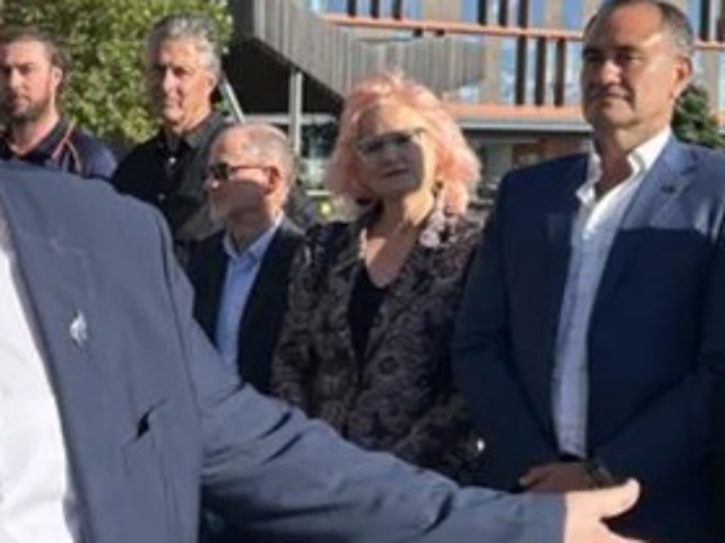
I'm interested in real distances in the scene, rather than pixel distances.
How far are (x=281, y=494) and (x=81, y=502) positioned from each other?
333 millimetres

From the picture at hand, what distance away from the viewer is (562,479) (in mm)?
3703

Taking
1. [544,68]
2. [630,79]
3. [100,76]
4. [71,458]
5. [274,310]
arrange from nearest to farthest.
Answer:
[71,458] < [630,79] < [274,310] < [100,76] < [544,68]

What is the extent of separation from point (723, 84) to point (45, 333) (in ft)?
268

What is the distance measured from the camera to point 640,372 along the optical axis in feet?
12.5

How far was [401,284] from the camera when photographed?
4.29 meters

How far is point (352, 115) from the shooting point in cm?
454

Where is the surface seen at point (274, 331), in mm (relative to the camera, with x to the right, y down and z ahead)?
(-266, 179, 4639)

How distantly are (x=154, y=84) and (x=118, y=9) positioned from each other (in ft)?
74.1

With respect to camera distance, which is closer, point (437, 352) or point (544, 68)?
point (437, 352)

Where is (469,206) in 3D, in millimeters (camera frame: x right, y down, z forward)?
(304, -188, 4596)

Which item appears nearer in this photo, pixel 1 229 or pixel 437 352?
pixel 1 229

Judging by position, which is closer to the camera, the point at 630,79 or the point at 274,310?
the point at 630,79

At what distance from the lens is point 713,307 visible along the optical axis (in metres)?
3.82

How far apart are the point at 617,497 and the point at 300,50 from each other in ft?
50.8

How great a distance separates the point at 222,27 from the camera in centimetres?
2590

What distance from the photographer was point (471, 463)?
4.26 m

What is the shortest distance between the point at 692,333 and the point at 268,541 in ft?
6.42

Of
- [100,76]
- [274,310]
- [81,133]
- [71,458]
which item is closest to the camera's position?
[71,458]

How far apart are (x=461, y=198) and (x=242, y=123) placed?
41.6 inches

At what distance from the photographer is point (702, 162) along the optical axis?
12.9 ft

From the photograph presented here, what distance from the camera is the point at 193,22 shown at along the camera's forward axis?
19.8 feet

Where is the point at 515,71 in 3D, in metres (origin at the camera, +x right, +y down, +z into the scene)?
(6.98, -9.26, 73.69)
